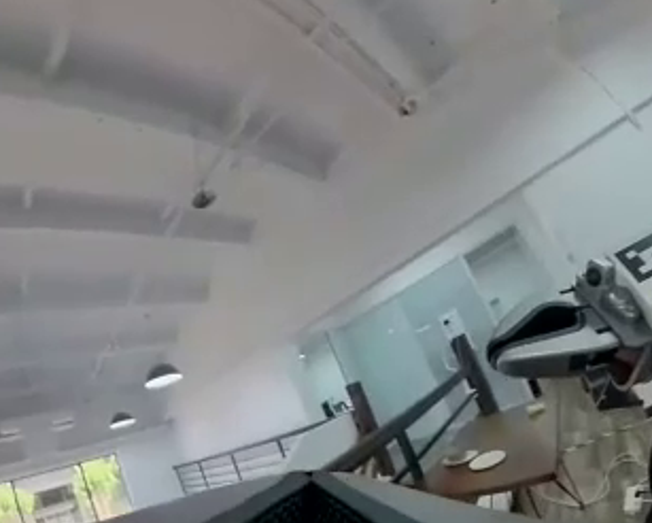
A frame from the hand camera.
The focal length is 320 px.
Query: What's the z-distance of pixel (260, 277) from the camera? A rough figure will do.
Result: 4.5 m
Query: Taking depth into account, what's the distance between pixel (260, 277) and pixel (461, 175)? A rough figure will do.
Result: 2.9 m
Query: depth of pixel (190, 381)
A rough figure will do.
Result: 5.7 m
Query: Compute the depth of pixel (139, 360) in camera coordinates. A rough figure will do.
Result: 5.3 m
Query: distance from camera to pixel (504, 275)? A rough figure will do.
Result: 4.8 m
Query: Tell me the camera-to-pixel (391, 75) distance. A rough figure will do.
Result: 2.8 m
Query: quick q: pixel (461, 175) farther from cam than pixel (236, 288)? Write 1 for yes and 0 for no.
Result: 0
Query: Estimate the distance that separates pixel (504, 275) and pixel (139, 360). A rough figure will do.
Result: 6.6 m
